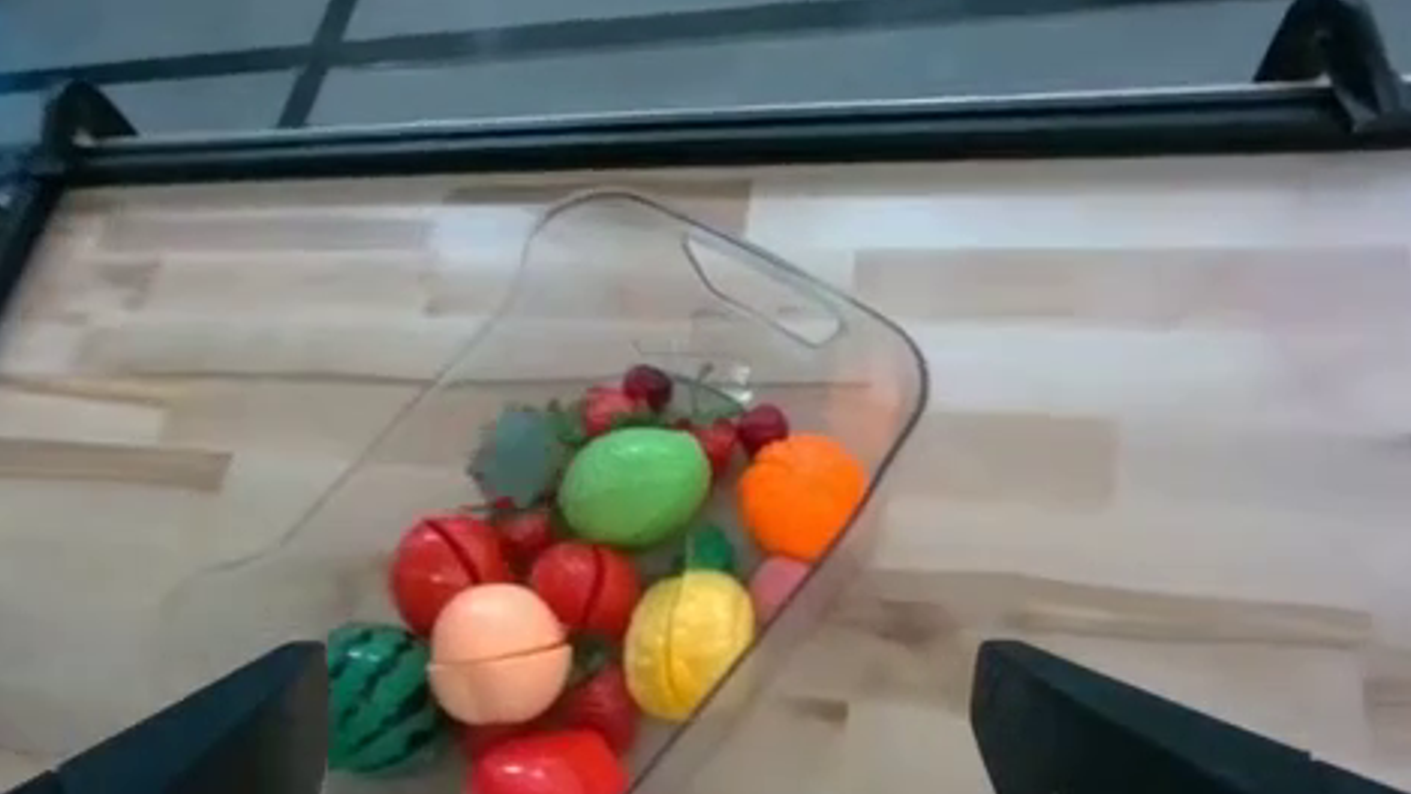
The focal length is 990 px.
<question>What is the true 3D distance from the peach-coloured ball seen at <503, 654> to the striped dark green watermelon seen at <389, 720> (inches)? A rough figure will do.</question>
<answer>The distance is about 2 inches.</answer>
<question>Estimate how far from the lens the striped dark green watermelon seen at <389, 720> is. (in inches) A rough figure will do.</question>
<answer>It's roughly 15 inches from the lens.</answer>
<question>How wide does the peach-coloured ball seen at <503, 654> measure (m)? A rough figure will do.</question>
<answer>0.05 meters</answer>
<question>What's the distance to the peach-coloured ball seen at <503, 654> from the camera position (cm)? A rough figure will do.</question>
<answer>35 centimeters.</answer>
